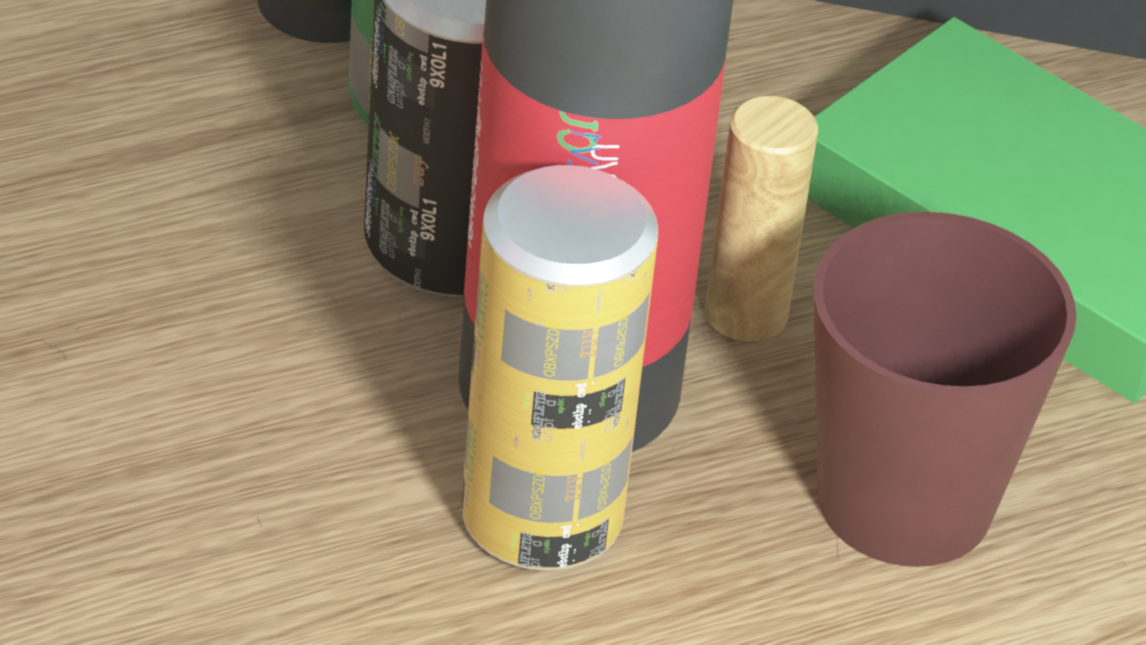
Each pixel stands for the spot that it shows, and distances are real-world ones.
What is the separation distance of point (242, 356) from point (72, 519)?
0.306 feet

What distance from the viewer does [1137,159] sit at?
130.7 centimetres

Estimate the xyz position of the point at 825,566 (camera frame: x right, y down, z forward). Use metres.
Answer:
(0.082, 0.079, 1.192)

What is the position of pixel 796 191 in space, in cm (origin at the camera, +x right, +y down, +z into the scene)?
(7.4, -4.4, 122.1)

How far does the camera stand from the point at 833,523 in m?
1.201

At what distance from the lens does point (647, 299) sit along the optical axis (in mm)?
1118

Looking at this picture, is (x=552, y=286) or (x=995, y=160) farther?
(x=995, y=160)

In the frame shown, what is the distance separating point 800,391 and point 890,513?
0.088 meters

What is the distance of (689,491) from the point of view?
1.212 m

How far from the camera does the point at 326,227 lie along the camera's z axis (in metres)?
1.292

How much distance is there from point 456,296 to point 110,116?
0.155m

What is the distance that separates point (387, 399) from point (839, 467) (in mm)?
160

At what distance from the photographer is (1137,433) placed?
4.094 feet

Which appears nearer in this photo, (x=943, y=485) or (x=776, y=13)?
(x=943, y=485)

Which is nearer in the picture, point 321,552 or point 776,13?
point 321,552

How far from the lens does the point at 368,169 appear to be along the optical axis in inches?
49.64

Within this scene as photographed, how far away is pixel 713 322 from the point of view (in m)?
1.267
